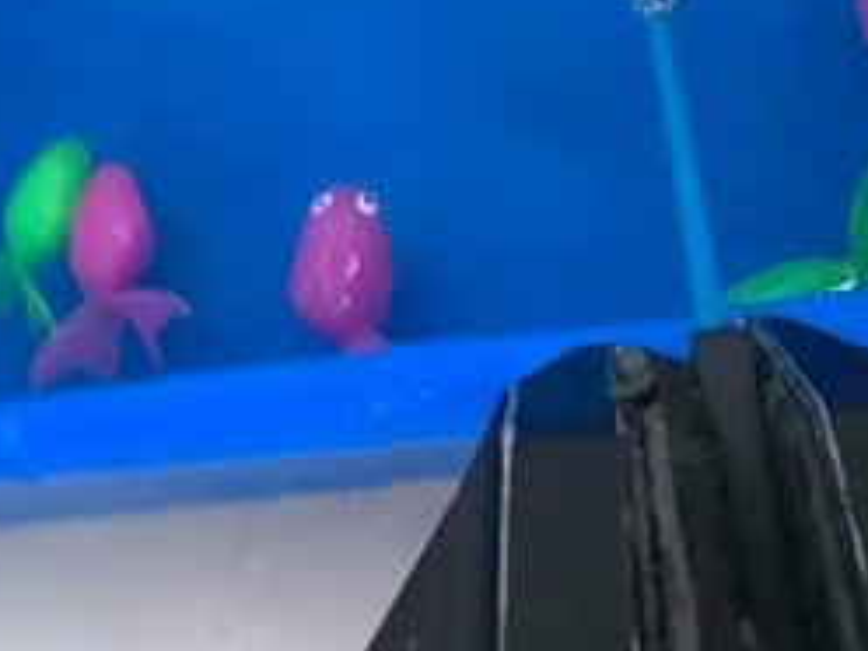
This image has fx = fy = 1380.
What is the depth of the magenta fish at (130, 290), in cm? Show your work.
Actual span ≈ 2.0 cm
Opposite edges: (76, 275), (186, 307)
Span in the image = √((186 - 76)² + (307 - 275)²) = 115 px
Depth = focal length · actual span / span in the image = 1380 · 2.0 / 115 = 24.0 cm
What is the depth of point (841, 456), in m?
0.071
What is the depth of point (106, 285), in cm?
23.1
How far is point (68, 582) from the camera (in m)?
0.240
